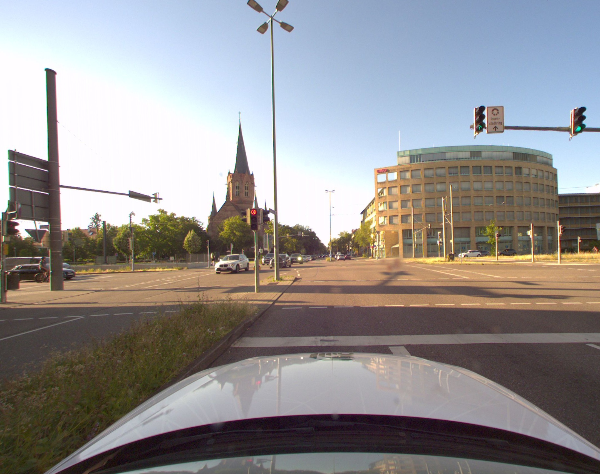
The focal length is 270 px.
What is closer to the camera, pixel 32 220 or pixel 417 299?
pixel 417 299

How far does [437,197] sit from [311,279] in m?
57.1

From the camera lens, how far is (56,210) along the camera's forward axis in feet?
52.2

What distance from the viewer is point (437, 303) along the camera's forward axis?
6.97 metres

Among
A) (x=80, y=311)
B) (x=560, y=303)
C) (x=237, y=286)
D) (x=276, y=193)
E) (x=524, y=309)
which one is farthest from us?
(x=276, y=193)

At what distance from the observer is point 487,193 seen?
58471mm

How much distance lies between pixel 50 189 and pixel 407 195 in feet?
201

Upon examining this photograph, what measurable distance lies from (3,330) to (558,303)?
1376 cm

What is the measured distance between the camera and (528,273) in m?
14.1

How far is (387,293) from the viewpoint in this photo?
9.02 m

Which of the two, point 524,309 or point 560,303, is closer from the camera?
point 524,309

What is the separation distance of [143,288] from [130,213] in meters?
61.7

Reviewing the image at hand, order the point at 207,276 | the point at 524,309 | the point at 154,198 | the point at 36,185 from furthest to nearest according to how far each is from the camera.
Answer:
1. the point at 154,198
2. the point at 207,276
3. the point at 36,185
4. the point at 524,309

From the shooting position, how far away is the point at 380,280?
13.0 m

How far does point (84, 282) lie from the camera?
21.8 m

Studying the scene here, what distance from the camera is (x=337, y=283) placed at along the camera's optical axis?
40.1ft

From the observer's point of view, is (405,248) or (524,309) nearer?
(524,309)

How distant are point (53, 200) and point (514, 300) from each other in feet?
69.9

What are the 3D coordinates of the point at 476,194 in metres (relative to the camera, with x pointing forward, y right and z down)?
(58.62, 41.03, -9.77)

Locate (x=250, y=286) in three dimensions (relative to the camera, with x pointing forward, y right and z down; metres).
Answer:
(12.56, -2.14, 2.26)

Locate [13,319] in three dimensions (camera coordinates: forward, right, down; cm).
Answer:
(829, -785, 229)

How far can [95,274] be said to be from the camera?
29463 mm

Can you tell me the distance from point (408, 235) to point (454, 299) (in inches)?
2333
